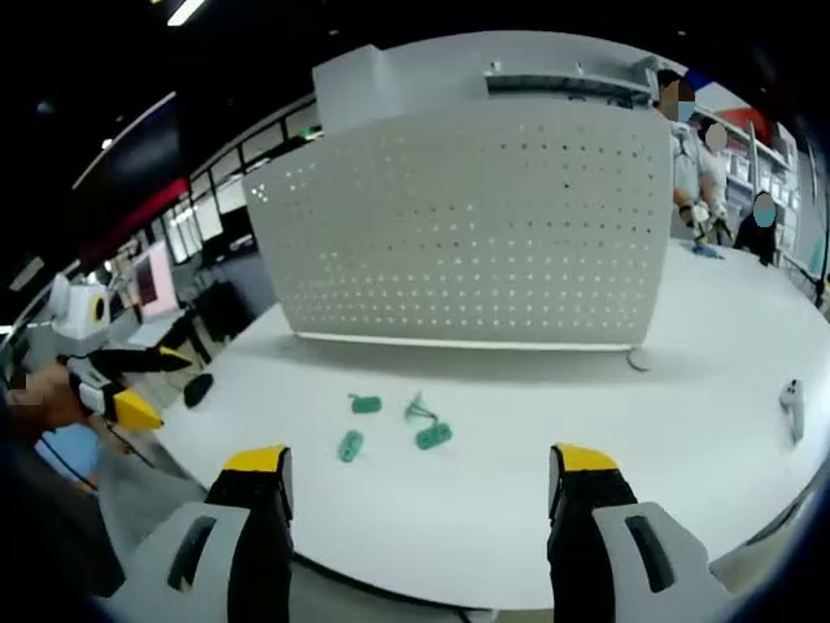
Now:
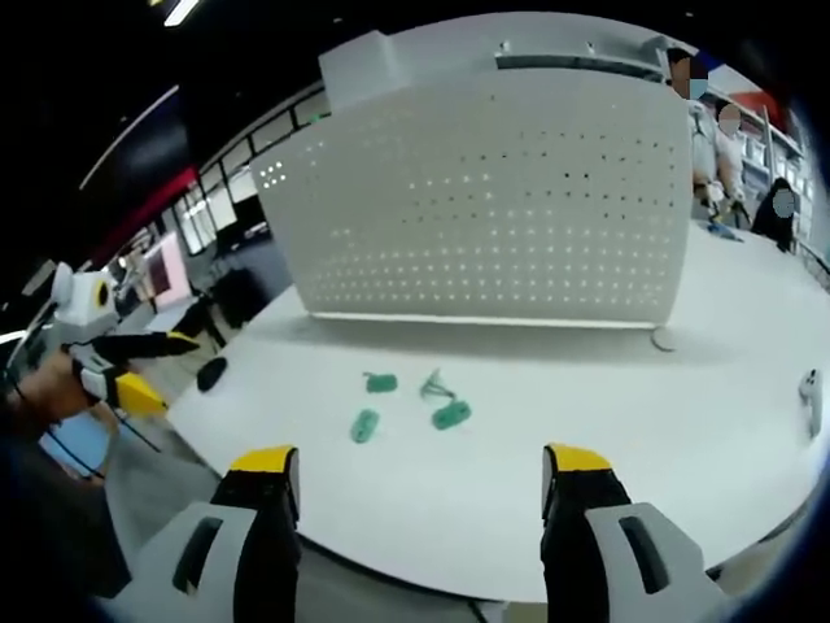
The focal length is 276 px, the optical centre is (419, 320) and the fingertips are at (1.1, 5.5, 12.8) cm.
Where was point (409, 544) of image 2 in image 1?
[397, 559]
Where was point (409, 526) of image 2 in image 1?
[397, 542]
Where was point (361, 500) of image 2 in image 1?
[349, 517]
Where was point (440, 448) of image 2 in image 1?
[424, 468]
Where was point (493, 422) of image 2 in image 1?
[476, 442]
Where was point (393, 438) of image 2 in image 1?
[378, 458]
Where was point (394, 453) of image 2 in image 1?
[380, 473]
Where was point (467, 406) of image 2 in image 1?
[448, 428]
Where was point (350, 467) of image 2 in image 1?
[338, 486]
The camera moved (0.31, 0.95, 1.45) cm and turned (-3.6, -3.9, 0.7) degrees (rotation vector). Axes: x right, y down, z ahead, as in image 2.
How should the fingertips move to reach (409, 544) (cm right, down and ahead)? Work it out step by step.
In image 1: (397, 559)
Lens distortion: too large to triangulate
Depth by eye ≈ 19.2 cm
Right of the camera ≈ -1.0 cm
Down from the camera ≈ 20.6 cm
From the fingertips = (right, down, depth) − fingertips = (-1.0, 20.6, 19.2) − (1.1, 5.5, 12.8) = (-2.1, 15.1, 6.4) cm
Between the fingers? no
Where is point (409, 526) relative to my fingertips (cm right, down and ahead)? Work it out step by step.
In image 1: (397, 542)
Lens distortion: too large to triangulate
Depth by eye ≈ 20.8 cm
Right of the camera ≈ -1.0 cm
Down from the camera ≈ 19.5 cm
From the fingertips = (right, down, depth) − fingertips = (-1.0, 19.5, 20.8) − (1.1, 5.5, 12.8) = (-2.1, 14.0, 8.0) cm
Between the fingers? no
